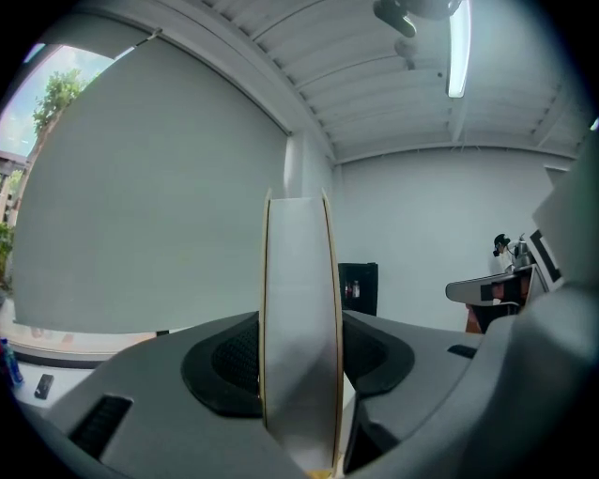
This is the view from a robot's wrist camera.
Euclidean distance the book at <300, 318> to the point at <390, 180> - 2.31m
depth at the book at <300, 318> - 0.08m
the point at <407, 289> vs the point at <241, 117> nearer - the point at <241, 117>
